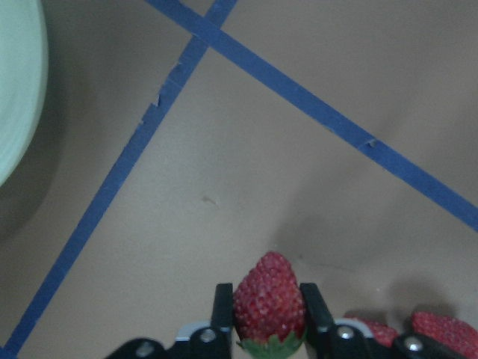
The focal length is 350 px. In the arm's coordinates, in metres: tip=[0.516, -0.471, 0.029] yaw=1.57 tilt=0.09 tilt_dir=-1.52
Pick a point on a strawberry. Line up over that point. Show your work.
Strawberry: at (269, 307)
Where the gripper would land: (266, 305)
Gap right in the picture ~ 0.002 m
Gap up in the picture ~ 0.015 m
Picture right, in the arm's axes = (cos(yaw), sin(yaw)) = (cos(1.57), sin(1.57)) = (0.001, 1.000)
Picture up, in the arm's axes = (-sin(yaw), cos(yaw)) = (-1.000, 0.001)
Move = gap right * picture right + gap up * picture up = 0.002 * (0.001, 1.000) + 0.015 * (-1.000, 0.001) = (-0.015, 0.002) m
Goal = tip + move = (0.516, -0.471) + (-0.015, 0.002) = (0.501, -0.469) m
Distance to move = sqrt((-0.015)**2 + 0.002**2) = 0.015 m
Lined up already (within 0.02 m)? 0.015 < 0.02, so yes
